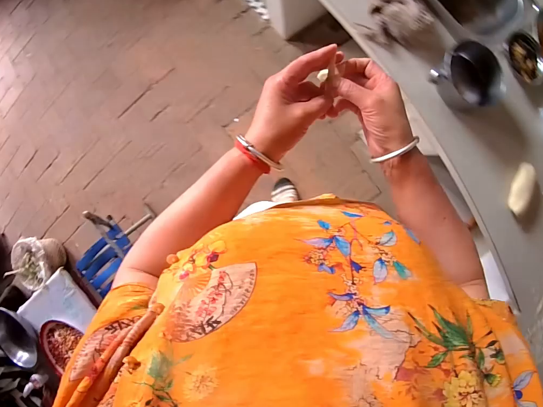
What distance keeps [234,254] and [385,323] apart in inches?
5.06

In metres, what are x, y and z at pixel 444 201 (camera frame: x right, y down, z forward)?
(0.203, -0.003, 0.352)

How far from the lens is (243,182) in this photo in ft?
1.166

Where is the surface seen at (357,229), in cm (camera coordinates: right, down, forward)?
(7.6, 2.3, 28.7)

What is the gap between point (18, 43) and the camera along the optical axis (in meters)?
1.429

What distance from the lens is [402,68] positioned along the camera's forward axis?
57.1 centimetres

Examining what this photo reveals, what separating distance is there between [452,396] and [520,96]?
0.677 m

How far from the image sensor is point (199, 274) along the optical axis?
25.4cm

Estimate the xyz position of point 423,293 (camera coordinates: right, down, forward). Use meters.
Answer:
(0.120, 0.070, 0.235)

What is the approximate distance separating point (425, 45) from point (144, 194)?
50.64 inches

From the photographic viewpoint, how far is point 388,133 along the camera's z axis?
1.109 ft

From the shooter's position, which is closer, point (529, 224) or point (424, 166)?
point (424, 166)

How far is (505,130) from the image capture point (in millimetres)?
567

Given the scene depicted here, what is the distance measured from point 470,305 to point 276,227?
0.617ft

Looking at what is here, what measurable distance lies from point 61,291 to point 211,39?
121.5 centimetres

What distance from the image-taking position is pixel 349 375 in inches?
7.48

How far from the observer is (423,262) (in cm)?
25.8

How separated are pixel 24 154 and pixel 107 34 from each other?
0.828 metres

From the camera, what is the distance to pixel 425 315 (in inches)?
8.71

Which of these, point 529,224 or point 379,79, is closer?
point 379,79
